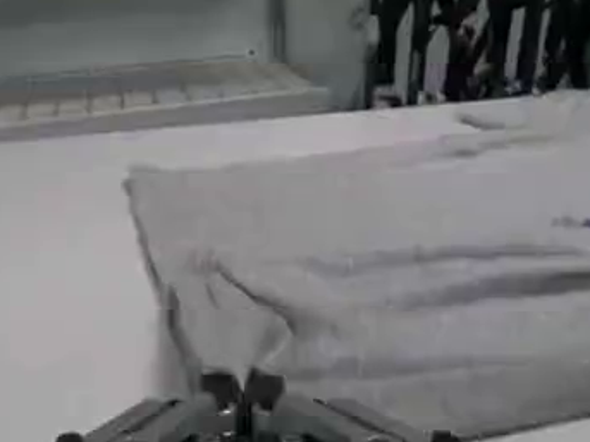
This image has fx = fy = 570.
pixel (351,325) z-depth = 0.26 meters.
true distance pixel (138,141) to pixel (186,11) = 0.79 meters.
camera range to pixel (515,57) = 1.30 meters.
distance from camera to pixel (413,203) = 0.40 meters.
sensor-to-pixel (97,174) distance = 0.48 meters.
viewer distance to pixel (138,141) = 0.56 meters.
